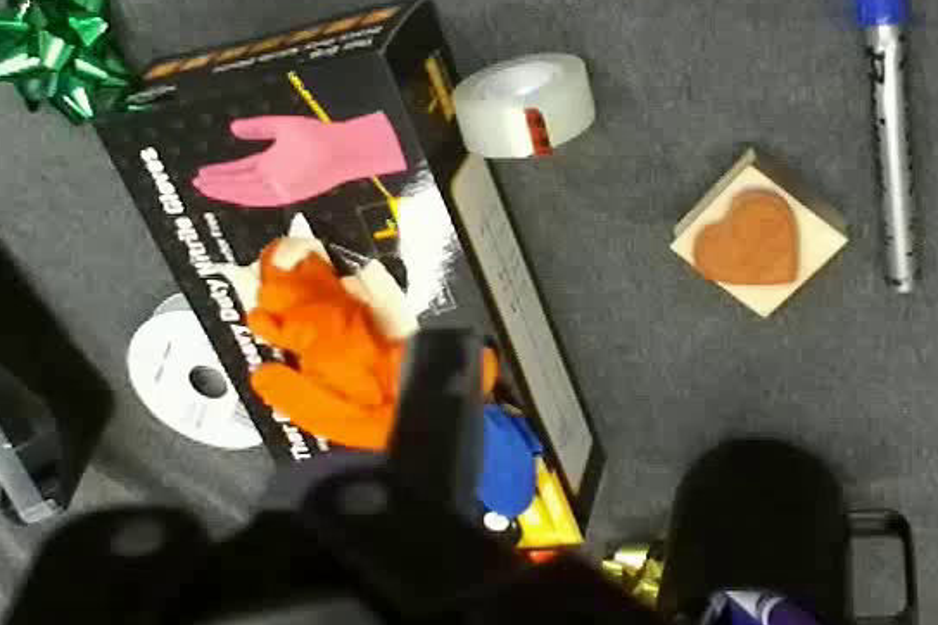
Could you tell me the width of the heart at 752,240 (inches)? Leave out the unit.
1.6
